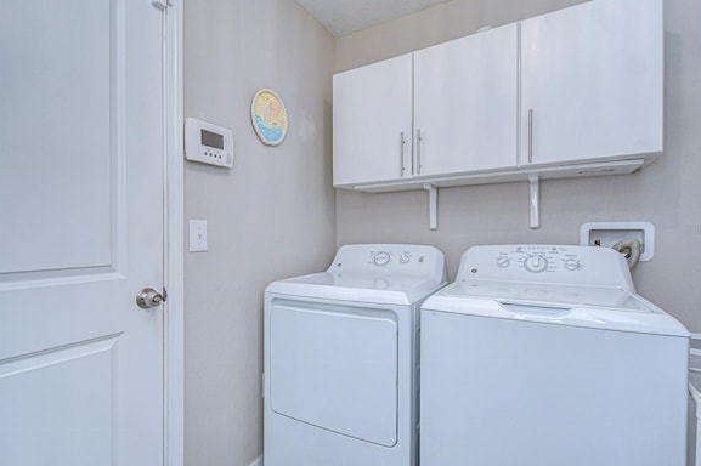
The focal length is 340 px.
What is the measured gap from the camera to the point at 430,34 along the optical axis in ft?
6.70

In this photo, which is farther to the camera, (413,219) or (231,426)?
(413,219)

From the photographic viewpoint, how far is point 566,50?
4.70 ft

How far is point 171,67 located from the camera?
49.8 inches

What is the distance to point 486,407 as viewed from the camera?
117cm

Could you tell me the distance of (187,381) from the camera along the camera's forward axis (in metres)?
1.35

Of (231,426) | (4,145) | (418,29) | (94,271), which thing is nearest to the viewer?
(4,145)

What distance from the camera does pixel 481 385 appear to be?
1.17 meters

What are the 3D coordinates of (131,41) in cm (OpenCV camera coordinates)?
(-75, -65, 115)

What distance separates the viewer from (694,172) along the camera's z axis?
4.92 ft

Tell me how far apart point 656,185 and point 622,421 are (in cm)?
111

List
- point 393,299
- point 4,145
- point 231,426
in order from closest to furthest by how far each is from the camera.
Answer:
point 4,145
point 393,299
point 231,426

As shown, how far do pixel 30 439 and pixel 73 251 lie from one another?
20.8 inches

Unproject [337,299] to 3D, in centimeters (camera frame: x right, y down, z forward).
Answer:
(-6, 27, 142)

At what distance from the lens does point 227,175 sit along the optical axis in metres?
1.53

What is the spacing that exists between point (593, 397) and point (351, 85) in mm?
1728

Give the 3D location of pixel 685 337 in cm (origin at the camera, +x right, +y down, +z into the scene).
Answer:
(90, 28, 95)

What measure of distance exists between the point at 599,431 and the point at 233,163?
5.38 feet

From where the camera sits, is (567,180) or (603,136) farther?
(567,180)

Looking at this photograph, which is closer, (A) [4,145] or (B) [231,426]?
(A) [4,145]

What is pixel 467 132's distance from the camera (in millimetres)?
1627

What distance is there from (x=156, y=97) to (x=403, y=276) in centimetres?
136

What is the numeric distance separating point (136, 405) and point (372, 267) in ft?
4.04
